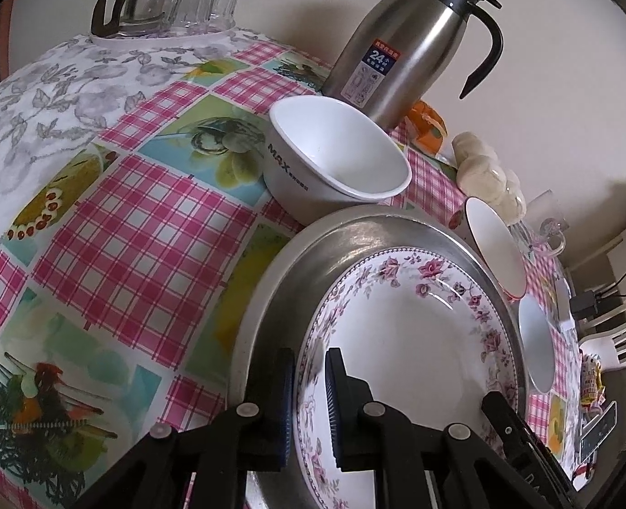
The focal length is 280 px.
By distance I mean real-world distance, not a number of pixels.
direct distance point column 114, row 186–point column 454, row 311:
10.5 inches
closest between point column 454, row 311 and point column 361, row 326:
point column 361, row 326
nearer the camera, point column 114, row 186 or point column 266, row 505:
point column 266, row 505
estimated depth of point column 248, row 257:
7.3 inches
d(point column 266, row 505, point column 248, row 257):
5.8 inches
Euclidean point column 327, row 74–point column 304, row 115:
10.7 inches
